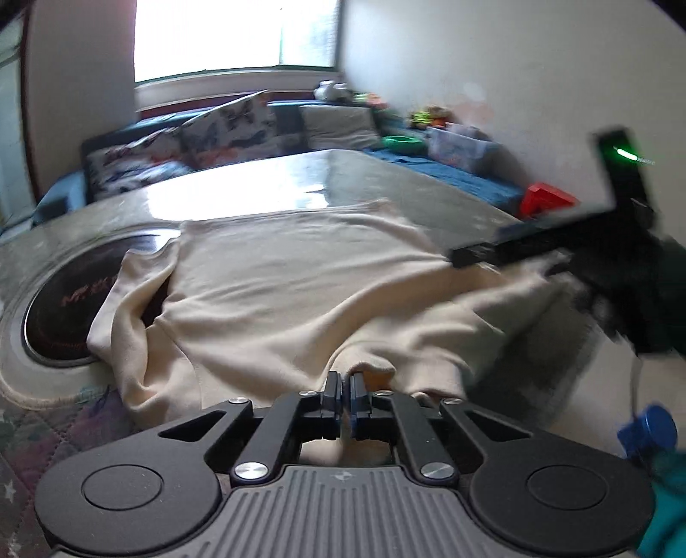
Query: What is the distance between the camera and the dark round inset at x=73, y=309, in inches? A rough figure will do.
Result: The camera is 9 in from the dark round inset at x=73, y=309.
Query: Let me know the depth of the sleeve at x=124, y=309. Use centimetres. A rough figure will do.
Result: 20 cm or so.
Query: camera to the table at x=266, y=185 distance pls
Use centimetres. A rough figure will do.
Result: The depth is 49 cm.
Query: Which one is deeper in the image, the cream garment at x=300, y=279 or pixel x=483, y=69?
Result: It would be pixel x=483, y=69.
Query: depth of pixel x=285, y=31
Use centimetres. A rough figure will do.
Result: Close to 212 cm.
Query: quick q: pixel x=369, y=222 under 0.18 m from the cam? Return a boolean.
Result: False
